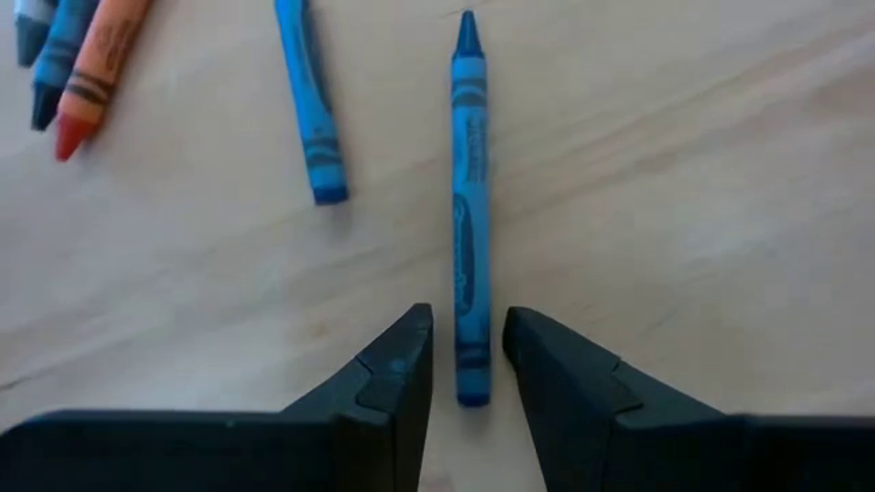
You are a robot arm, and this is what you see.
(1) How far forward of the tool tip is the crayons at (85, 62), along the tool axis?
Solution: 2.5 centimeters.
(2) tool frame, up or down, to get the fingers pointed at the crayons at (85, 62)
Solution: Up.
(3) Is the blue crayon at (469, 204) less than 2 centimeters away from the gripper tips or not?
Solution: No.
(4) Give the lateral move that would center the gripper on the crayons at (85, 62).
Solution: Left by 10.1 centimeters.
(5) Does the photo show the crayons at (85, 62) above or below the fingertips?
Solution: Above.
